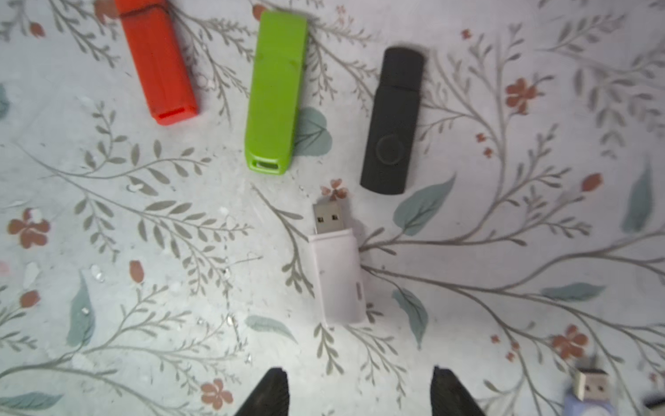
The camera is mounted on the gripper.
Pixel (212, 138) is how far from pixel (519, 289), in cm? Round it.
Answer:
15 cm
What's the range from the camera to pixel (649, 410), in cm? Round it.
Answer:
12 cm
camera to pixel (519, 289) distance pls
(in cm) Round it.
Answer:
13 cm
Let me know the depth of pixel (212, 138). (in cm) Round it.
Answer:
13 cm
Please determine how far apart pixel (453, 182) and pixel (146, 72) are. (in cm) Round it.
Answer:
13 cm
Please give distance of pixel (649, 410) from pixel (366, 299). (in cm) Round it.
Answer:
14 cm
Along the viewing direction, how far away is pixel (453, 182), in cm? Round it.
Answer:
13 cm
